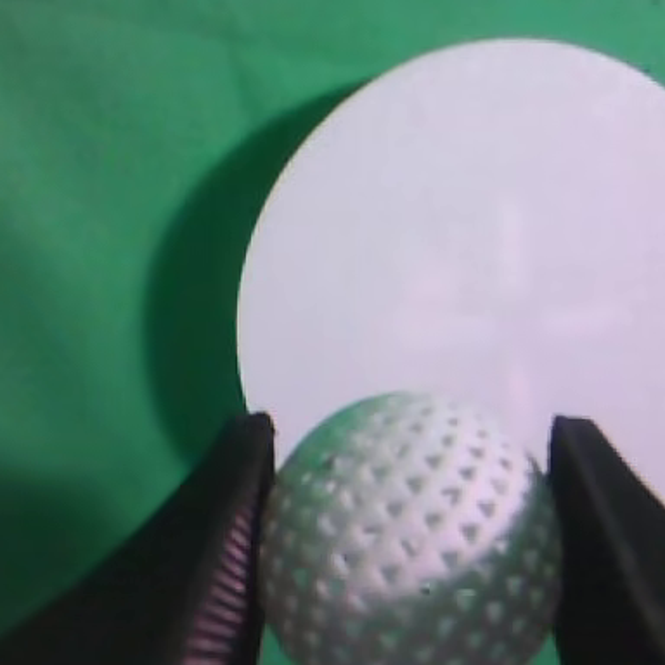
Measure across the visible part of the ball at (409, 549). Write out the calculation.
Physical span ≈ 3.4 cm
Opposite edges: (264, 549), (558, 549)
Span in pixels = 558 − 264 = 294 px
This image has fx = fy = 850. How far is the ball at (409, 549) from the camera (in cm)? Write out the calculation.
Depth = focal length × physical span ÷ span in pixels = 850 × 3.4 ÷ 294 = 9.8 cm
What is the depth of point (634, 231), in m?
0.191
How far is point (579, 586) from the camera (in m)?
0.095
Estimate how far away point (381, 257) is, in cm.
18.5
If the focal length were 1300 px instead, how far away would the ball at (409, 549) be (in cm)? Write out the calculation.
Depth = focal length × physical span ÷ span in pixels = 1300 × 3.4 ÷ 294 = 15.0 cm
